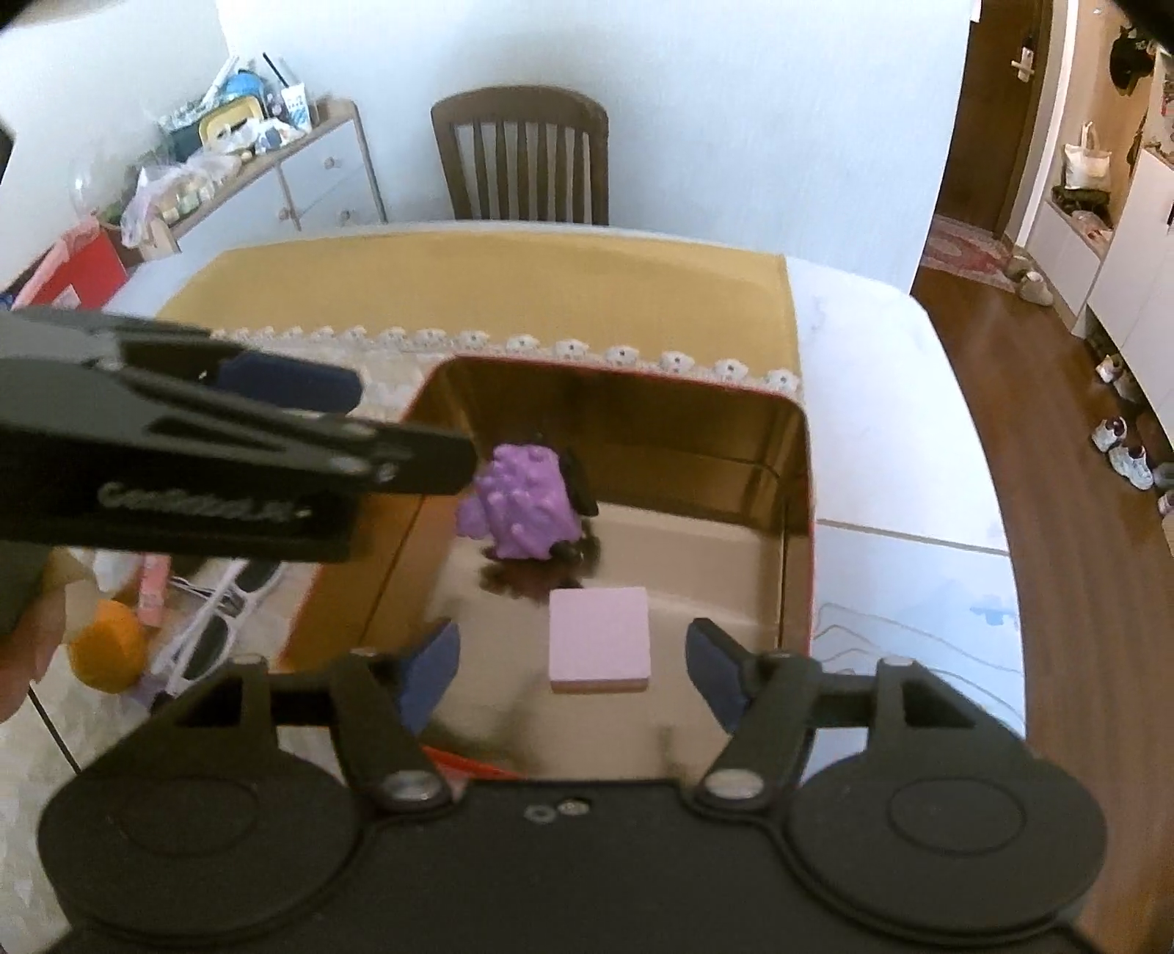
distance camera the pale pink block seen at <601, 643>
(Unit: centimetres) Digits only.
21.8
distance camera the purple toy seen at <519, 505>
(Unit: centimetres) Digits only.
22.4
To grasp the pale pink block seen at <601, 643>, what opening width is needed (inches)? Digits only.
1.6
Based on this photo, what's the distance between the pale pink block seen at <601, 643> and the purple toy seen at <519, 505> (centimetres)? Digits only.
6.6
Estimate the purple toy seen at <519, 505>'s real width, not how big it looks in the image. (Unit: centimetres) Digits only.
4.8
